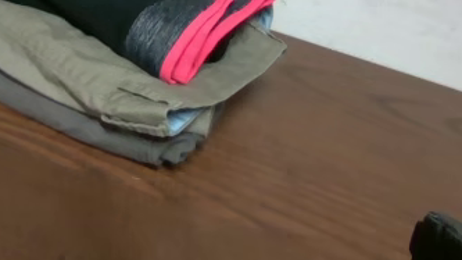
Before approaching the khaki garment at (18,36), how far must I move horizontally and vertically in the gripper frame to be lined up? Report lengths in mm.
137 millimetres left, 48 millimetres down
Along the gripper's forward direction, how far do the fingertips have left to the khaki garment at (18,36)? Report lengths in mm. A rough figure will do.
246 millimetres
